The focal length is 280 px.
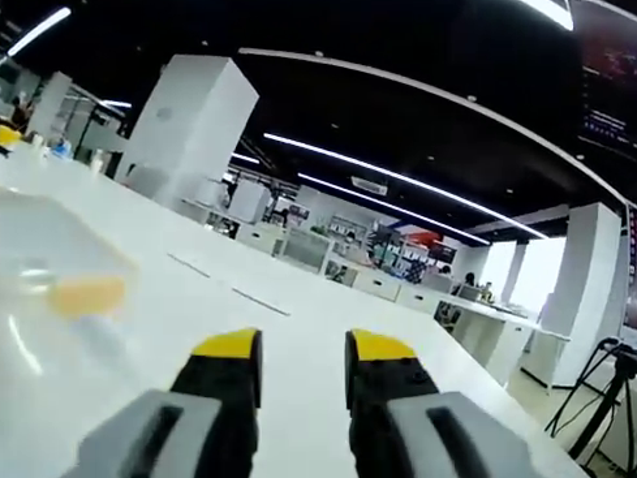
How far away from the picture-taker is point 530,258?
4331 millimetres

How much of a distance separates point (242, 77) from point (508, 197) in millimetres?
4559

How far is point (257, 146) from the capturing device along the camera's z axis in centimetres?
472.3

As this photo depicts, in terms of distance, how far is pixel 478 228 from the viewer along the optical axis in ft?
15.129

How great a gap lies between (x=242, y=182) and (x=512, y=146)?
3173mm

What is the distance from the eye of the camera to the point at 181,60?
278.7cm

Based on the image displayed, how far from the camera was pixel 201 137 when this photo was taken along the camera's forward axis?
2860mm

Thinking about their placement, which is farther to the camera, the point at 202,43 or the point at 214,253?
the point at 202,43

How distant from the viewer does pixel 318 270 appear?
2364 mm

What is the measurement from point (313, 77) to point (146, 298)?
10.774 feet

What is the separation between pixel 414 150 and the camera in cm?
371.1

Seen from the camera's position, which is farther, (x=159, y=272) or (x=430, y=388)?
(x=159, y=272)

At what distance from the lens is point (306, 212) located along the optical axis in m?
4.851

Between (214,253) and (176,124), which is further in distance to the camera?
(176,124)

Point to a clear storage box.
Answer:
(35, 275)

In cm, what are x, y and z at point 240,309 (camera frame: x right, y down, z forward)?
(-12.2, 11.4, 41.5)

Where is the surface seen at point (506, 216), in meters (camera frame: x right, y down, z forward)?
(3.557, -0.327, 4.312)

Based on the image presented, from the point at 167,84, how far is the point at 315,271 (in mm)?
3052
